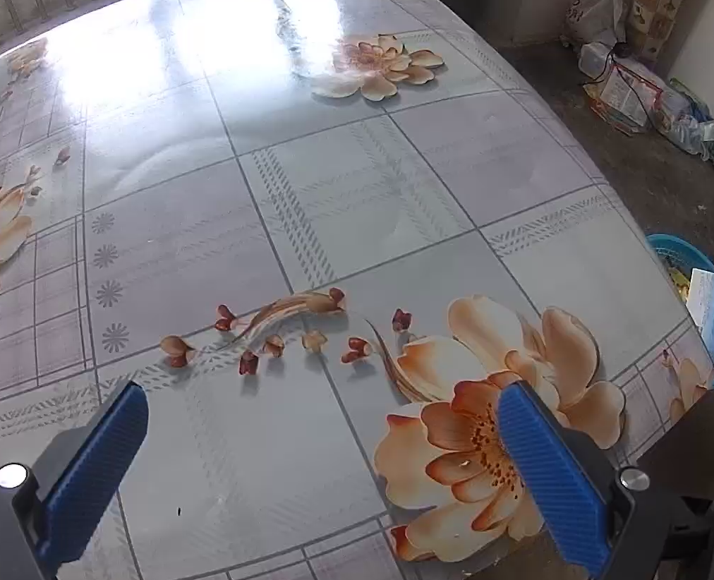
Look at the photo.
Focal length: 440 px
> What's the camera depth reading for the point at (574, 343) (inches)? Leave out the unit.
7.1
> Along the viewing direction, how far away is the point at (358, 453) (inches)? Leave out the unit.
6.2
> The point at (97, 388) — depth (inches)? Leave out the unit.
6.4
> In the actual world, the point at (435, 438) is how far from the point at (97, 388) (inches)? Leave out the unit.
5.6
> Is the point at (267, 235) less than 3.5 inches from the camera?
Nope
